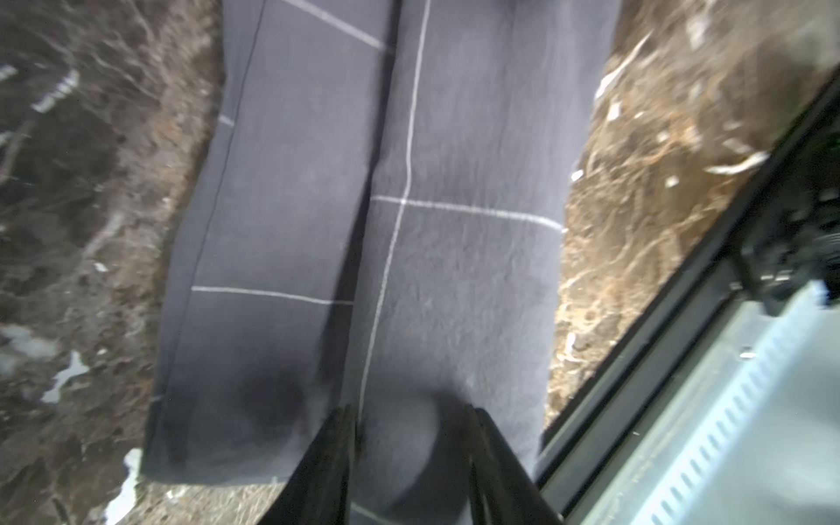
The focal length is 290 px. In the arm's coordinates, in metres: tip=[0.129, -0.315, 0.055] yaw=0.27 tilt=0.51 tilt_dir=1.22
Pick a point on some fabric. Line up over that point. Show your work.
Fabric: at (404, 323)
Spot straight below the gripper: (415, 422)
Offset right in the picture ≈ -0.001 m
Offset up in the picture ≈ 0.029 m
Picture right, in the arm's axes = (cos(yaw), sin(yaw)) = (cos(0.27), sin(0.27)) = (0.964, 0.267)
Picture up, in the arm's axes = (-sin(yaw), cos(yaw)) = (-0.267, 0.964)
Move = offset right × picture right + offset up × picture up = -0.001 × (0.964, 0.267) + 0.029 × (-0.267, 0.964) = (-0.009, 0.028) m
New position = tip + move = (0.129, -0.315) + (-0.009, 0.028) = (0.120, -0.287) m
Length of the move = √((-0.009)² + 0.028²) = 0.029 m
Already lined up (within 0.02 m)? 0.029 ≥ 0.02, so no
